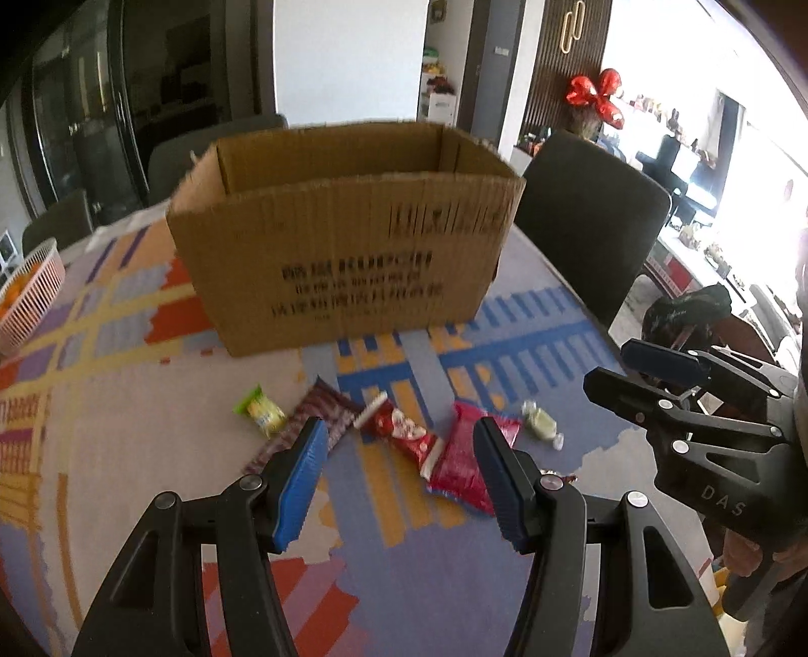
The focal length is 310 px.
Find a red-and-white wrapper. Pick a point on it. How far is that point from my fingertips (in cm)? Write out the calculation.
Where the fingertips would meet: pixel (399, 424), depth ~ 13.1 cm
Red-and-white wrapper: pixel (380, 420), depth ~ 20.8 cm
Forward = object depth - fingertip depth = 20.8 - 13.1 = 7.7 cm
Right of the fingertips ~ -1.3 cm
Down from the fingertips ~ 1.8 cm
Distance = sqrt(forward**2 + right**2 + down**2) = sqrt(7.7**2 + (-1.3)**2 + 1.8**2) = 8.0 cm
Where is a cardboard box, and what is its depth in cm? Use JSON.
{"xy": [307, 236], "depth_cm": 17.2}
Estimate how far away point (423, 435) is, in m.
0.205
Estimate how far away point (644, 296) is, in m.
1.559
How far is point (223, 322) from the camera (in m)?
0.209
